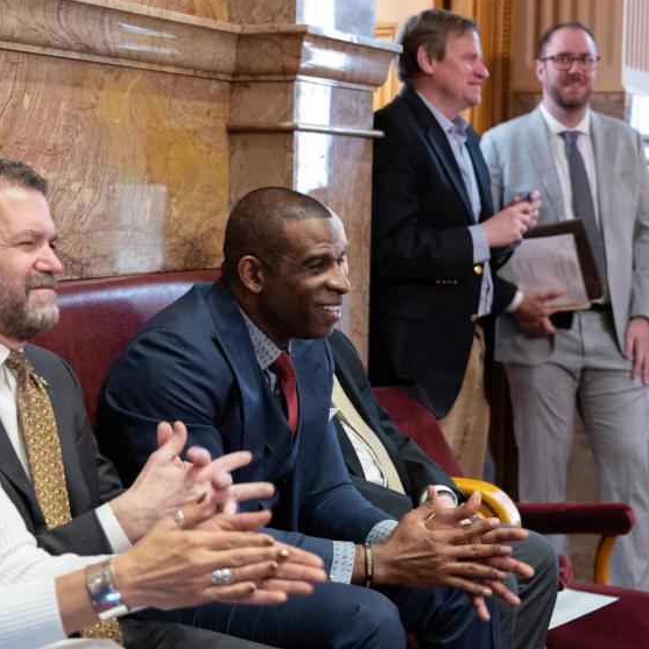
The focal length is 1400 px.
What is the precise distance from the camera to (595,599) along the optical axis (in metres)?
3.43

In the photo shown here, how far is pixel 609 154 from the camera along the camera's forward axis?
4806 mm

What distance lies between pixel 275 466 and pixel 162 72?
3.61 feet

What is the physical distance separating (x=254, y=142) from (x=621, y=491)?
1980mm

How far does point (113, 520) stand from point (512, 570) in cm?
75

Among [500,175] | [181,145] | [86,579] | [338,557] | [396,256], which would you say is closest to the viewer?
[86,579]

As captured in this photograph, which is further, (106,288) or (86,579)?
(106,288)

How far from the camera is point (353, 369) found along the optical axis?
3.39m

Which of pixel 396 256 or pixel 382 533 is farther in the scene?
pixel 396 256

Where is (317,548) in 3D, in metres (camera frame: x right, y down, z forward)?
(-0.01, 0.42, 2.61)

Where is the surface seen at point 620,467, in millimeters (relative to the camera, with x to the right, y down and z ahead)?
(1013, 490, 4807)

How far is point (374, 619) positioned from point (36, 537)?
24.2 inches

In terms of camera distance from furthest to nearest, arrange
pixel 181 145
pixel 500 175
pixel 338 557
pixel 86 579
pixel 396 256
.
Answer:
pixel 500 175 > pixel 396 256 > pixel 181 145 > pixel 338 557 > pixel 86 579

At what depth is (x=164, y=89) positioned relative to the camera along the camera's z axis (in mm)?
3410

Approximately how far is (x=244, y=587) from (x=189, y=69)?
6.23ft

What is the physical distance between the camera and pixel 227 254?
293 cm

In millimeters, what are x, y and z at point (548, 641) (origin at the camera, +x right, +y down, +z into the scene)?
(509, 720, 3192)

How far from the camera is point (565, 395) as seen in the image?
4.75m

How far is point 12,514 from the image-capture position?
2058mm

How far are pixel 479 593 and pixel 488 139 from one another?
2665 millimetres

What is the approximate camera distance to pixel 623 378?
474cm

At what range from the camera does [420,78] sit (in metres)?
4.43

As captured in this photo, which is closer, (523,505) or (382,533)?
(382,533)
